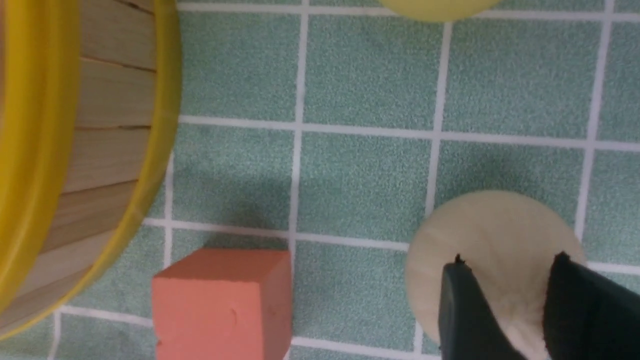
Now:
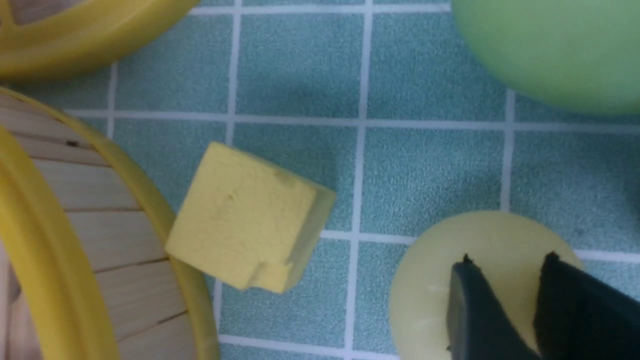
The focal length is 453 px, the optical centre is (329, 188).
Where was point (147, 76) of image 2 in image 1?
out of view
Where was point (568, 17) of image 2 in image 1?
out of view
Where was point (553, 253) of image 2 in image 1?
on the gripper
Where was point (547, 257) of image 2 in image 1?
on the gripper
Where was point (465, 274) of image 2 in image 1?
on the gripper
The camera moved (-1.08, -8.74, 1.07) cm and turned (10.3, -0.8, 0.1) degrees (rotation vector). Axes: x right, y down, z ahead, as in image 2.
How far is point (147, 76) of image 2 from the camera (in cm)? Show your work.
Same point in image 1: out of view, so can't triangulate
Depth by eye ≈ 17.1 cm
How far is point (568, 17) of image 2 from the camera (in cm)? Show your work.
Same point in image 1: out of view, so can't triangulate
Depth by eye ≈ 9.2 cm
